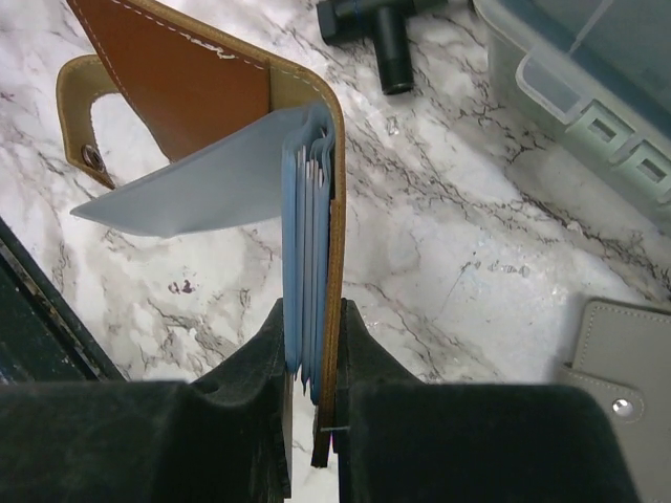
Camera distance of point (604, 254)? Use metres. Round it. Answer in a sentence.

Point (604, 254) has a depth from the camera of 0.24 metres.

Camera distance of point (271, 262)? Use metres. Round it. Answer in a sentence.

Point (271, 262) has a depth from the camera of 0.28 metres.

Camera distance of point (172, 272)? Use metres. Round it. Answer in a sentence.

Point (172, 272) has a depth from the camera of 0.30 metres.

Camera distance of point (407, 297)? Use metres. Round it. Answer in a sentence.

Point (407, 297) has a depth from the camera of 0.26 metres.

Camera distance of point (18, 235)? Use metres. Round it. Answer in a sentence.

Point (18, 235) has a depth from the camera of 0.34 metres.

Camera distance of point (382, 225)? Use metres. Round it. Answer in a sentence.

Point (382, 225) has a depth from the camera of 0.26 metres.

